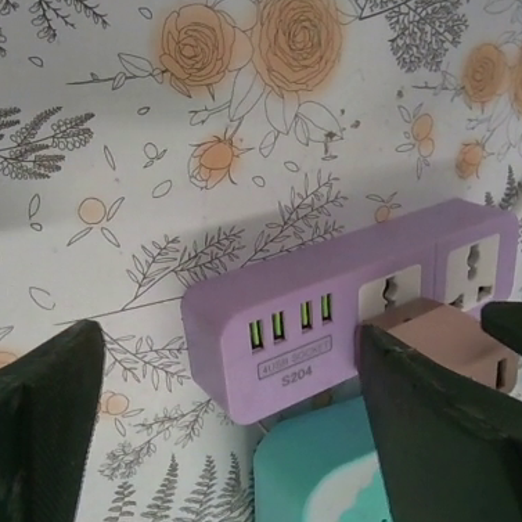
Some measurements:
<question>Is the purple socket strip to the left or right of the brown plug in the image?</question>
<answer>left</answer>
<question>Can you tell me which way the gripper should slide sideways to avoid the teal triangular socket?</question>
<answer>left</answer>
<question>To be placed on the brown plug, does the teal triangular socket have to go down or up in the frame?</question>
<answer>up</answer>
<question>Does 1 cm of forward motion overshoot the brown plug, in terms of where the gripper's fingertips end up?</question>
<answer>no</answer>
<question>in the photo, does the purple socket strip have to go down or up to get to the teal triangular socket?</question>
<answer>down</answer>
